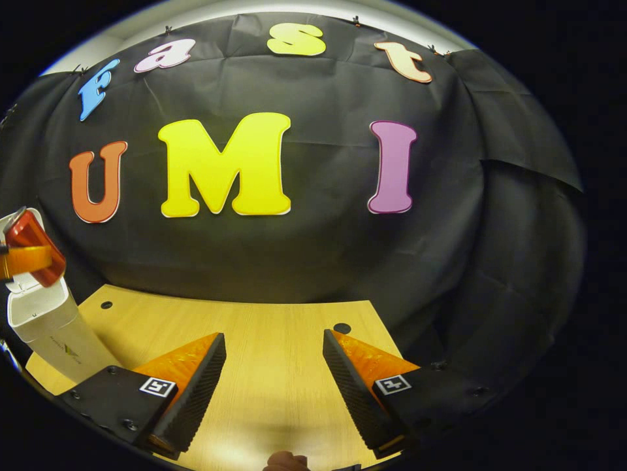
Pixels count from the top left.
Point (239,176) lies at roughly 49.1 centimeters from the camera.
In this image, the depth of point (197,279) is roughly 58.4 centimeters.
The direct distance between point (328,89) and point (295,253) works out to 56.0 centimeters.
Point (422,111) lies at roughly 48.9 centimeters from the camera.
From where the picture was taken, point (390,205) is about 57.5 centimeters away.
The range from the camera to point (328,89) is 46.2 centimeters.
